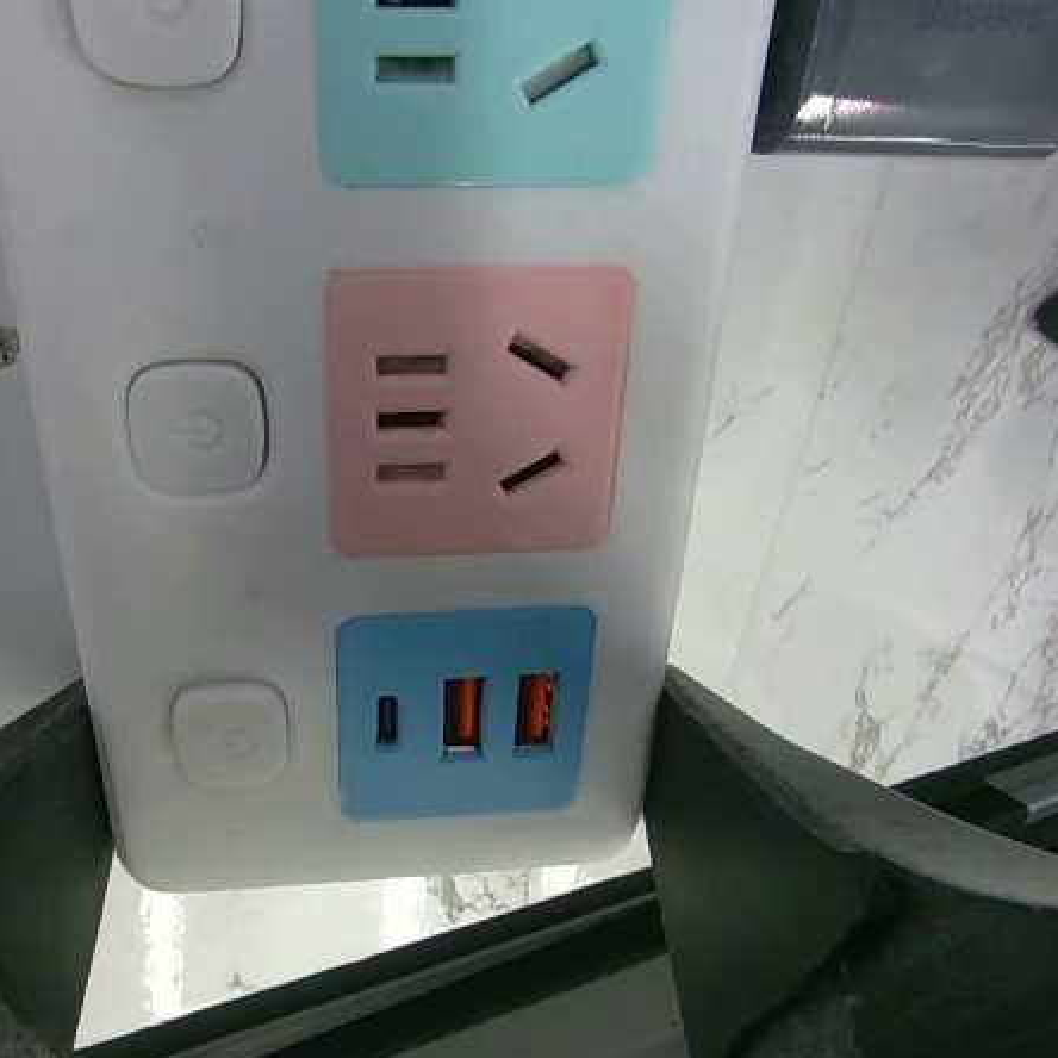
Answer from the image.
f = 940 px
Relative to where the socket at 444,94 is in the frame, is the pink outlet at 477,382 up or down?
down
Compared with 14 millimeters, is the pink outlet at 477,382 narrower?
no
